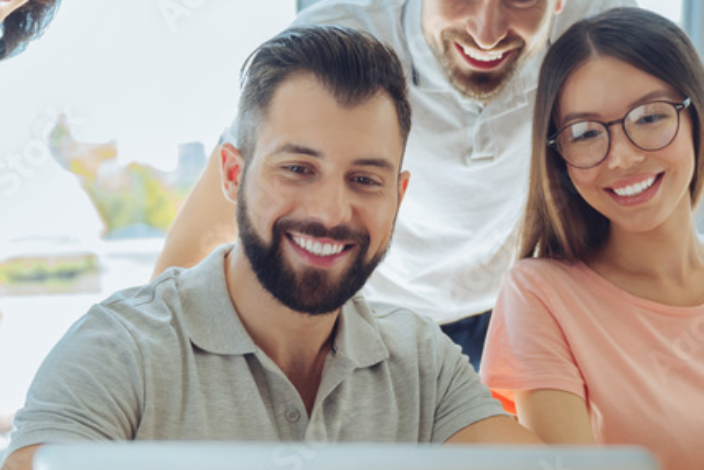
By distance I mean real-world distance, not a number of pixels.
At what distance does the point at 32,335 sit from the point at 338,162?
1.88 meters

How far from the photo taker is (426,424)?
56.0 inches

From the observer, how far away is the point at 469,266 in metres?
2.23

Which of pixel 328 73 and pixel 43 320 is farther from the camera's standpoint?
pixel 43 320

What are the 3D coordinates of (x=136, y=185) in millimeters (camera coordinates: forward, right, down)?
(3148, -558, -127)

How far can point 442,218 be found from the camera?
2250mm

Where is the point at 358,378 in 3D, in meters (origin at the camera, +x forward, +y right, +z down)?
(1.42, 0.01, 0.17)

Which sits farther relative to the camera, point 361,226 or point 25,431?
point 361,226

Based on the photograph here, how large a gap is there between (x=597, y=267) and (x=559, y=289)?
0.09 m

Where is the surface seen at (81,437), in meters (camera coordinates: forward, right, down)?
(1.22, -0.27, 0.20)

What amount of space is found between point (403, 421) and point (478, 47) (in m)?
0.79

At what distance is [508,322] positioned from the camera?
66.7 inches

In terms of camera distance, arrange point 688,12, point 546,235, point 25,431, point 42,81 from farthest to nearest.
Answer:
point 688,12 > point 42,81 > point 546,235 > point 25,431

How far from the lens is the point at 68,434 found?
1207mm

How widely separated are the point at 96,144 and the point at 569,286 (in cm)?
168

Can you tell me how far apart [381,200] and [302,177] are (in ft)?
0.32

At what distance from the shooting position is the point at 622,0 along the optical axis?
2142 millimetres

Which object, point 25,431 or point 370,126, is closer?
point 25,431

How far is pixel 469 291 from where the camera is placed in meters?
2.25

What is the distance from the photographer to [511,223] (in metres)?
2.23

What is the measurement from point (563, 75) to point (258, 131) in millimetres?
493

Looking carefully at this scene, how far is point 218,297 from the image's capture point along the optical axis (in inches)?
55.4

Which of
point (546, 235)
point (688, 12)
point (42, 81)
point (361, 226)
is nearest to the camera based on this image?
point (361, 226)
